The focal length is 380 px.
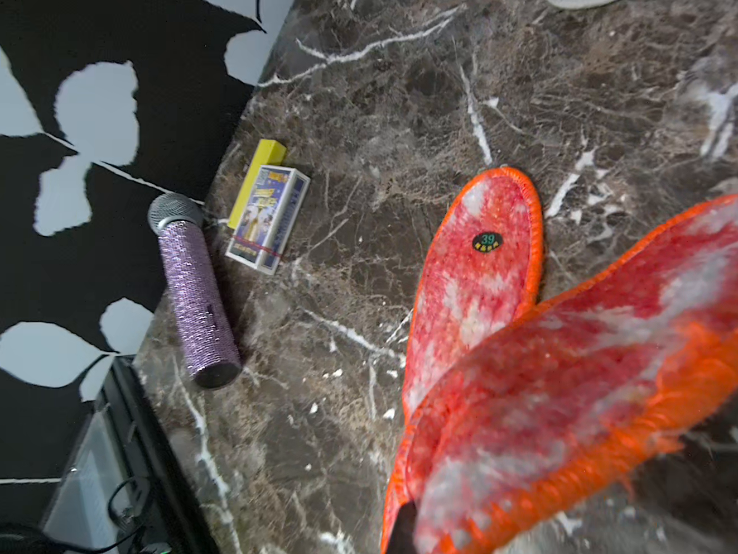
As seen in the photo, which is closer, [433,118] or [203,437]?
[433,118]

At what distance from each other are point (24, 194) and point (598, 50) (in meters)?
0.525

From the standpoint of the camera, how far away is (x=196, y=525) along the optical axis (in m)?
0.324

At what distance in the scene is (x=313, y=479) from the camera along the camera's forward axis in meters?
0.253

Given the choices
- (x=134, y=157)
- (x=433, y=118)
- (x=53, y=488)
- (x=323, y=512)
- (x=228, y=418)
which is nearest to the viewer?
(x=323, y=512)

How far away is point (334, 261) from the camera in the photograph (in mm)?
304

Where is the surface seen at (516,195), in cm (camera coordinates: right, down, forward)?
(8.3, -4.2, 20.2)

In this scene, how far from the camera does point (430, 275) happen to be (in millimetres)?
222

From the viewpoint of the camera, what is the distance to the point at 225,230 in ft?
1.441

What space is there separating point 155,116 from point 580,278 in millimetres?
487

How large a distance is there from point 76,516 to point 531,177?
58.8 centimetres

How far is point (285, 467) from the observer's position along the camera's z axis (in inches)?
10.80

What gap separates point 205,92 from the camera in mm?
500

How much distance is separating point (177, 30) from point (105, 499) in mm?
478

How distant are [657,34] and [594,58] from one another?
30 millimetres

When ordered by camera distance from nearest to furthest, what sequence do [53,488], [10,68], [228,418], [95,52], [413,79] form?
[413,79] < [228,418] < [10,68] < [95,52] < [53,488]

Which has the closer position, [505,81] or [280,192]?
[505,81]

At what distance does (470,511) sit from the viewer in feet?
0.242

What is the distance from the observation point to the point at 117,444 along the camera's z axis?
0.452 m

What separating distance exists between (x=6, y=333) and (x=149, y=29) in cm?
33.6

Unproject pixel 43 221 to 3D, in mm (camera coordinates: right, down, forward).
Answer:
(-330, -50, 454)

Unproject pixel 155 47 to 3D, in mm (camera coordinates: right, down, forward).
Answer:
(-221, -226, 463)

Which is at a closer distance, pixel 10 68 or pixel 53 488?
pixel 10 68
